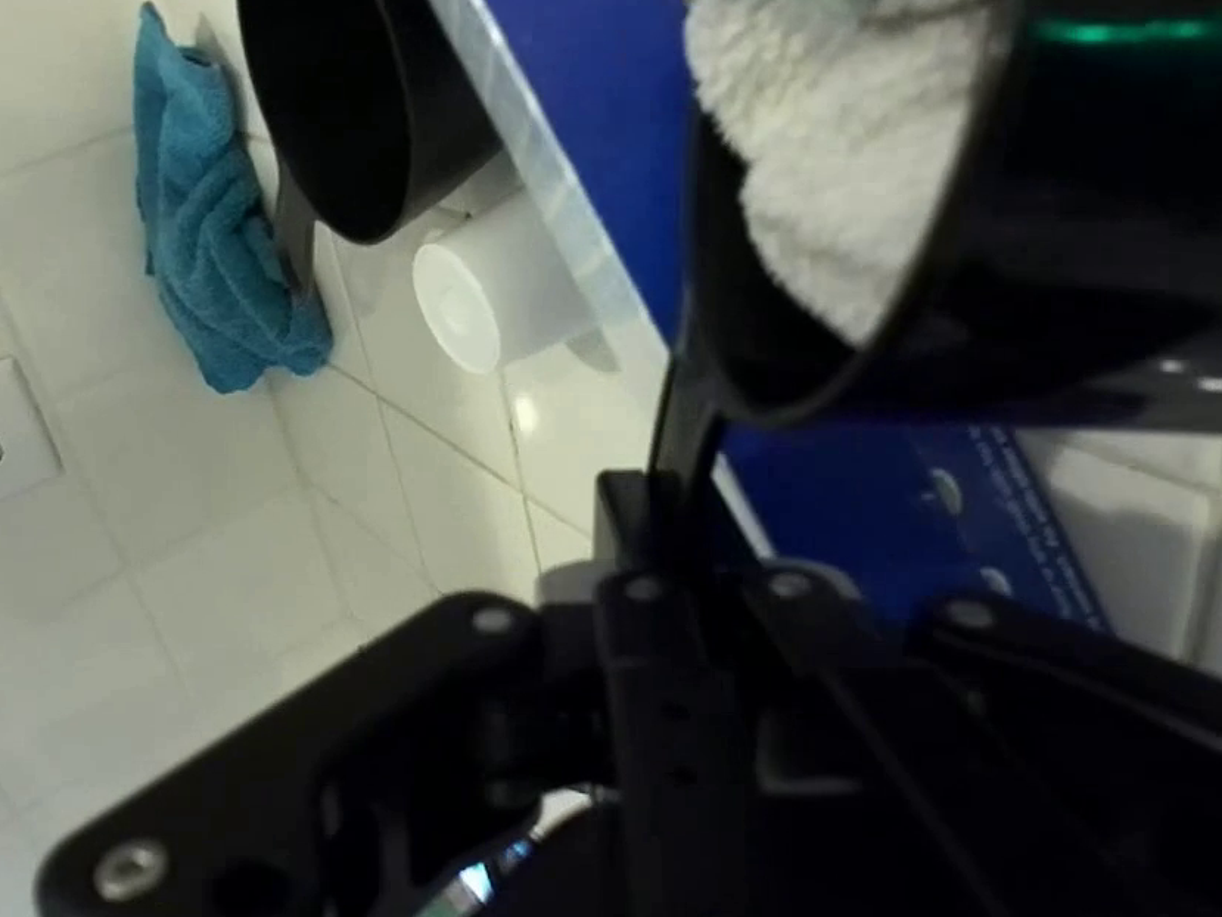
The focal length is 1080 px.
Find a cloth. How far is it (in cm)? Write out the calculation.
Location: (248, 326)
Endpoints: (136, 54), (268, 368)
Span in the image = sqrt((268 - 136)^2 + (368 - 54)^2) = 341 px
Real span ≈ 16.0 cm
Distance from the camera = focal length * real span / span in the image = 1080 * 16.0 / 341 = 50.7 cm
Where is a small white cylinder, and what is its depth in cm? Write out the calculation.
Location: (497, 294)
Endpoints: (460, 225), (527, 355)
Span in the image = sqrt((527 - 460)^2 + (355 - 225)^2) = 146 px
Real span ≈ 3.8 cm
Distance from the camera = focal length * real span / span in the image = 1080 * 3.8 / 146 = 28.1 cm
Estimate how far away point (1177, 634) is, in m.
0.20
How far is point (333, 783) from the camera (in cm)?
9.4
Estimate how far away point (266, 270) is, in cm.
49.5
